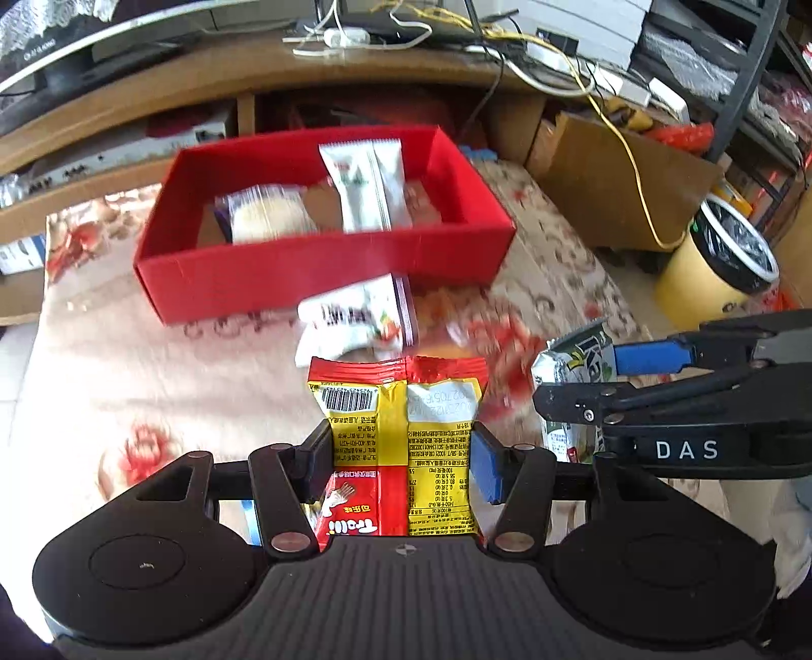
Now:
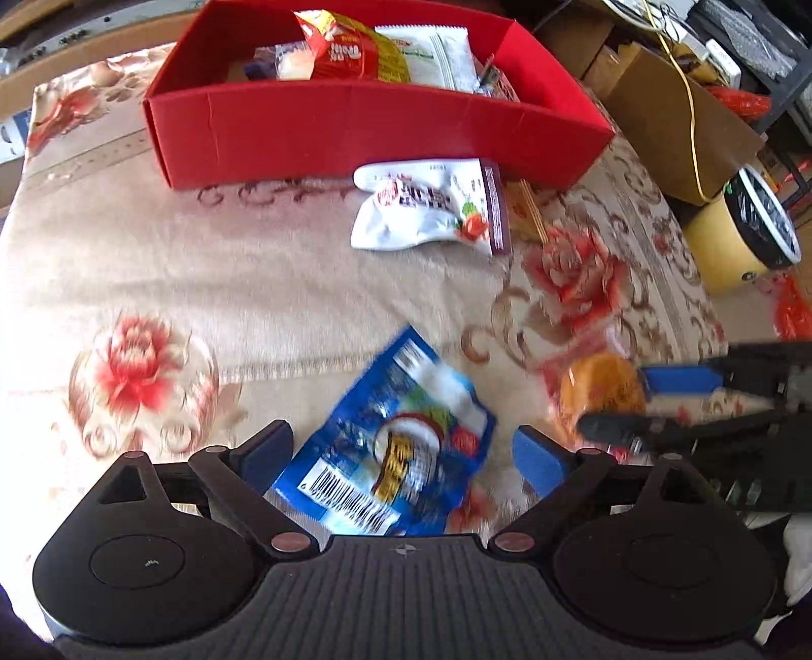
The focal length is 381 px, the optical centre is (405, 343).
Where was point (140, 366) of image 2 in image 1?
[149, 458]
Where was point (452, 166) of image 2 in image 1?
[370, 287]
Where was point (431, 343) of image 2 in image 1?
hidden
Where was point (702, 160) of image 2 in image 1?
[655, 208]
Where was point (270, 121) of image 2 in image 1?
[225, 274]
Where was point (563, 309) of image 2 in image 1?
hidden
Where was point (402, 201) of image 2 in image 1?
[329, 324]
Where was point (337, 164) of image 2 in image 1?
[284, 298]
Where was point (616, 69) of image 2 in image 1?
[553, 142]
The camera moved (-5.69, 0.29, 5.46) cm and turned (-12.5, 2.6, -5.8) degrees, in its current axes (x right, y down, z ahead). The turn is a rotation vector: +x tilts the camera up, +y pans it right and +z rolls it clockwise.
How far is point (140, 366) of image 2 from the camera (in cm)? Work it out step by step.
Match in image 1: (149, 458)
Lens distortion: too large to triangulate
Depth ≈ 14.5 cm
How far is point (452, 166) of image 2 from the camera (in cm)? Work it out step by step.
Match in image 1: (370, 287)
Lens distortion: too large to triangulate
Depth ≈ 20.9 cm
